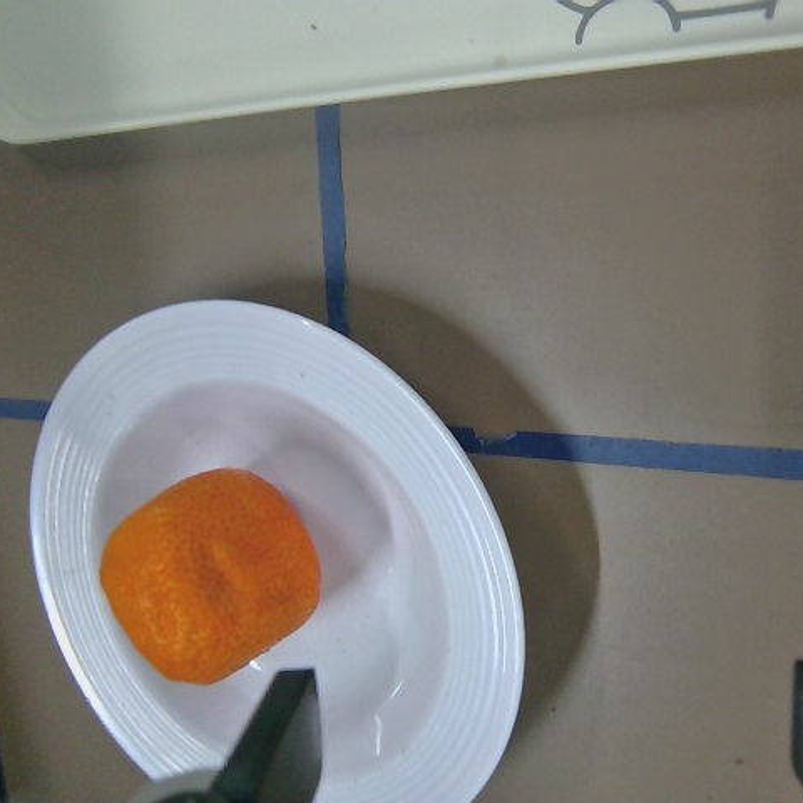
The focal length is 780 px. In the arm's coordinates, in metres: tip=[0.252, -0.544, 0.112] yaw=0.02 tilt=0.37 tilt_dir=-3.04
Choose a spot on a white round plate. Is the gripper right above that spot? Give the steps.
White round plate: pixel (201, 385)
Going straight down, the gripper lands at: (651, 522)
Offset right in the picture ≈ -0.164 m
Offset up in the picture ≈ 0.046 m
Picture right, in the arm's axes = (cos(yaw), sin(yaw)) = (cos(0.02), sin(0.02)) = (1.000, 0.020)
Picture up, in the arm's axes = (-sin(yaw), cos(yaw)) = (-0.020, 1.000)
Move = offset right × picture right + offset up × picture up = -0.164 × (1.000, 0.020) + 0.046 × (-0.020, 1.000) = (-0.165, 0.043) m
Target = tip + move = (0.252, -0.544) + (-0.165, 0.043) = (0.087, -0.501) m
Length of the move = √((-0.165)² + 0.043²) = 0.171 m
Lined up (within 0.02 m)? 0.171 ≥ 0.02, so no
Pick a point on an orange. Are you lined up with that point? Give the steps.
Orange: pixel (209, 572)
Going straight down, the gripper lands at: (651, 522)
Offset right in the picture ≈ -0.143 m
Offset up in the picture ≈ -0.015 m
Picture right, in the arm's axes = (cos(yaw), sin(yaw)) = (cos(0.02), sin(0.02)) = (1.000, 0.020)
Picture up, in the arm's axes = (-sin(yaw), cos(yaw)) = (-0.020, 1.000)
Move = offset right × picture right + offset up × picture up = -0.143 × (1.000, 0.020) + (-0.015) × (-0.020, 1.000) = (-0.143, -0.018) m
Target = tip + move = (0.252, -0.544) + (-0.143, -0.018) = (0.109, -0.562) m
Length of the move = √((-0.143)² + (-0.018)²) = 0.144 m
Lined up (within 0.02 m)? 0.144 ≥ 0.02, so no
